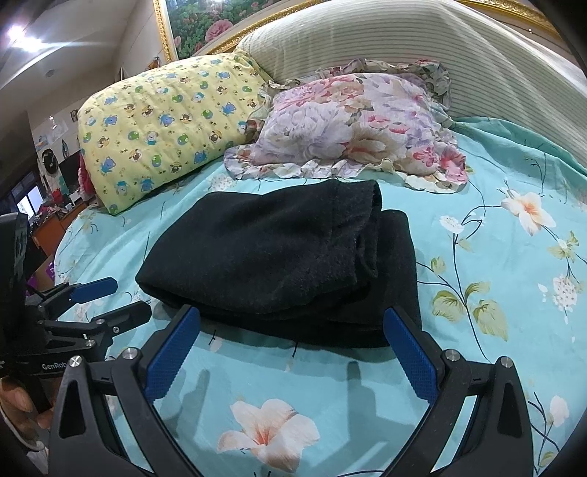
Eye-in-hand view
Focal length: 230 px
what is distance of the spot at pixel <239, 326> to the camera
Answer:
Depth: 17.8 cm.
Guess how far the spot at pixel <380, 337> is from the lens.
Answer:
The spot at pixel <380, 337> sits about 13.6 cm away.
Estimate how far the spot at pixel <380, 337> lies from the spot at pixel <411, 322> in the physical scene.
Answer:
They're about 5.3 cm apart.
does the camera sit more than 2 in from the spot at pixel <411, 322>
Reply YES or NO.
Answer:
YES
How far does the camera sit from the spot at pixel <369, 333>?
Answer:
About 13.5 cm from the camera.
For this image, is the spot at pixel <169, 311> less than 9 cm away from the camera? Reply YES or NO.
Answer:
NO
